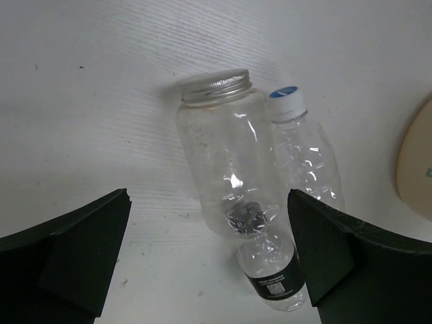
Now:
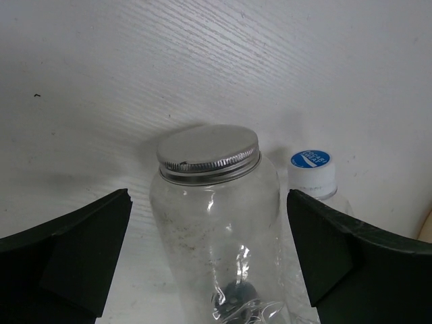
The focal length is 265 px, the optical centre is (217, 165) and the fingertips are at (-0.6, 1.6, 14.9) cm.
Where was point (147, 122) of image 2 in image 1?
[160, 80]
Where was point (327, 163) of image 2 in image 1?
[295, 91]
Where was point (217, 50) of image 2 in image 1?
[201, 20]
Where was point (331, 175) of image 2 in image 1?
[300, 100]
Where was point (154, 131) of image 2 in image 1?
[167, 84]
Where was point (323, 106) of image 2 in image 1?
[290, 55]
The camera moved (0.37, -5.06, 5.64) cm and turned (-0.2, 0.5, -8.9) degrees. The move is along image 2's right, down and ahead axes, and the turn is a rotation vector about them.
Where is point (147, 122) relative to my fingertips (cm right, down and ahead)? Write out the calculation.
Match in image 1: (160, 80)
Lens distortion: small
Without the rotation = (160, 80) rotated by (0.2, -0.5, 8.9) degrees = (171, 71)
Disparity in y = 71 - 122 = -51 px
Pixels from centre = 71 - 165 = -94 px
Depth = (focal length * move down - pixels from centre * move ahead) / disparity = (265 * (-5.06) - (-94) * 5.64) / (-51) = (-1340.9 - (-530.16)) / (-51) = -810.74 / (-51) = 15.9 cm
Right of the camera = (x - centre x) * depth / focal length = (147 - 217) * 15.9 / 265 = -4.2 cm
Down from the camera = (y - centre y) * depth / focal length = (122 - 165) * 15.9 / 265 = -2.6 cm
From the fingertips = (right, down, depth) - fingertips = (-4.2, -2.6, 15.9) - (-0.6, 1.6, 14.9) = (-3.6, -4.2, 1.0) cm
Would the fingertips close on that exact spot? no
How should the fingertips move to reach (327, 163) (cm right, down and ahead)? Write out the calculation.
Match in image 1: (295, 91)
Lens distortion: small
Without the rotation = (295, 91) rotated by (0.2, -0.5, 8.9) degrees = (303, 103)
Disparity in y = 103 - 163 = -60 px
Pixels from centre = 103 - 165 = -62 px
Depth = (focal length * move down - pixels from centre * move ahead) / disparity = (265 * (-5.06) - (-62) * 5.64) / (-60) = (-1340.9 - (-349.68)) / (-60) = -991.22 / (-60) = 16.5 cm
Right of the camera = (x - centre x) * depth / focal length = (327 - 217) * 16.5 / 265 = 6.8 cm
Down from the camera = (y - centre y) * depth / focal length = (163 - 165) * 16.5 / 265 = -0.1 cm
From the fingertips = (right, down, depth) - fingertips = (6.8, -0.1, 16.5) - (-0.6, 1.6, 14.9) = (7.4, -1.7, 1.6) cm
Would the fingertips close on that exact spot? no
